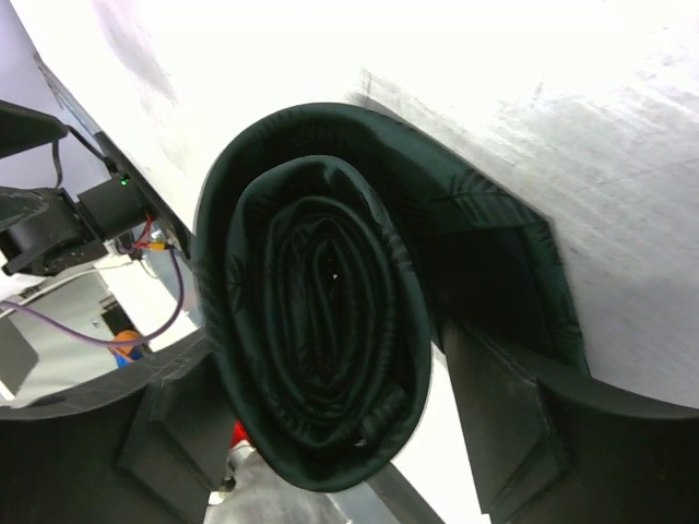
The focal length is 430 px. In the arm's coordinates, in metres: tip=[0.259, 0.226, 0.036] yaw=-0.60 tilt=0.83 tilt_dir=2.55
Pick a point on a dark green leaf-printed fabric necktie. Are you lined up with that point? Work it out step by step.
Dark green leaf-printed fabric necktie: at (339, 217)
Spot straight below the gripper: (401, 267)
Error right in the picture ≈ -0.002 m
Error up in the picture ≈ 0.044 m
Picture right, in the arm's axes = (cos(yaw), sin(yaw)) = (cos(-0.60), sin(-0.60)) = (0.825, -0.565)
Picture up, in the arm's axes = (-sin(yaw), cos(yaw)) = (0.565, 0.825)
Move = error right × picture right + error up × picture up = -0.002 × (0.825, -0.565) + 0.044 × (0.565, 0.825) = (0.023, 0.037) m
Goal = tip + move = (0.259, 0.226) + (0.023, 0.037) = (0.282, 0.263) m
Distance to move = √(0.023² + 0.037²) = 0.044 m
Lined up (within 0.02 m)? 0.044 ≥ 0.02, so no
